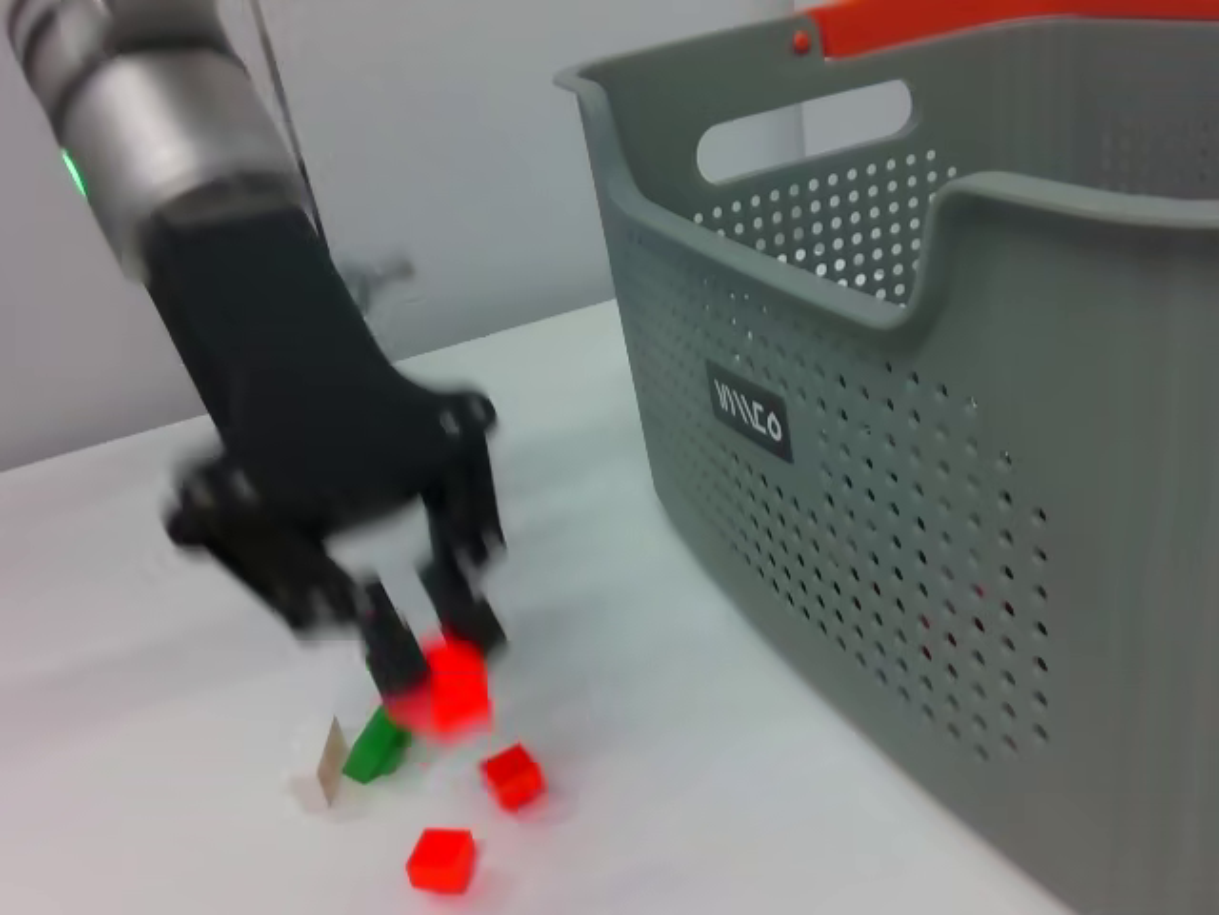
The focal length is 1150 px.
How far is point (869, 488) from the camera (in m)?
0.317
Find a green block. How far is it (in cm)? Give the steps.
Location: (378, 752)
Edges: (359, 738), (399, 764)
Apparent span = sqrt((399 - 359)^2 + (764 - 738)^2) = 48 px
Physical span: about 1.8 cm
Depth = focal length * physical span / apparent span = 1150 * 1.8 / 48 = 43.1 cm
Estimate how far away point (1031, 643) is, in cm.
27.4
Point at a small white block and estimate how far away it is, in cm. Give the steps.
Location: (319, 752)
Edges: (309, 811), (326, 721)
Apparent span = sqrt((326 - 309)^2 + (811 - 721)^2) = 92 px
Physical span: about 3.2 cm
Depth = focal length * physical span / apparent span = 1150 * 3.2 / 92 = 40.0 cm
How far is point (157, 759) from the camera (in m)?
0.437
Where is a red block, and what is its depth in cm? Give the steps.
Location: (442, 858)
Edges: (408, 861), (473, 861)
Apparent span = 473 - 408 = 65 px
Physical span: about 1.9 cm
Depth = focal length * physical span / apparent span = 1150 * 1.9 / 65 = 33.6 cm
